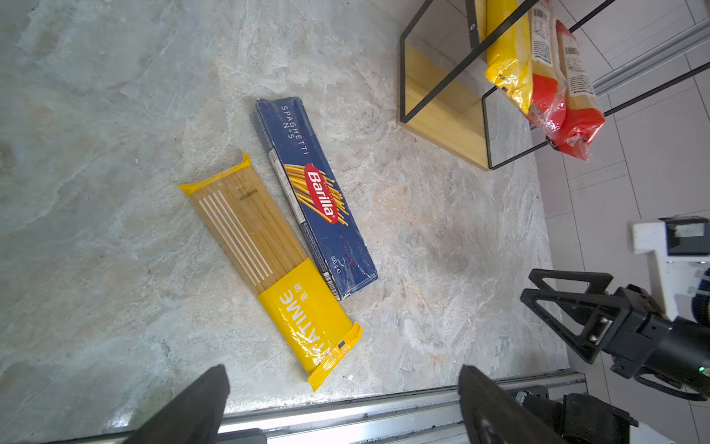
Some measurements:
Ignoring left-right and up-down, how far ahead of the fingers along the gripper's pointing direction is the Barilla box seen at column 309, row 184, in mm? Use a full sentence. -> The along-axis distance from the fingertips to the Barilla box seen at column 309, row 184 works out to 261mm.
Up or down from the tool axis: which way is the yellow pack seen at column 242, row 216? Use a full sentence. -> For pointing at the yellow pack seen at column 242, row 216, the required vertical shift in the tool frame is down.
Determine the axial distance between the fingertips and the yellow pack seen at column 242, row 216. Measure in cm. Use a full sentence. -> Along where the gripper points, the separation between its tips and the yellow pack seen at column 242, row 216 is 20.4cm.
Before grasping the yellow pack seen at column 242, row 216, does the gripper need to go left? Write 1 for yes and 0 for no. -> 1
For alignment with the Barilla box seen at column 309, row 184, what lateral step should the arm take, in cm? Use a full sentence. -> Measured left/right from the fingertips, the Barilla box seen at column 309, row 184 sits 4.9cm left.
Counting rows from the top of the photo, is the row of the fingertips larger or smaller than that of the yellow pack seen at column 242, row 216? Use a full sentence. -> The row number is larger for the fingertips.
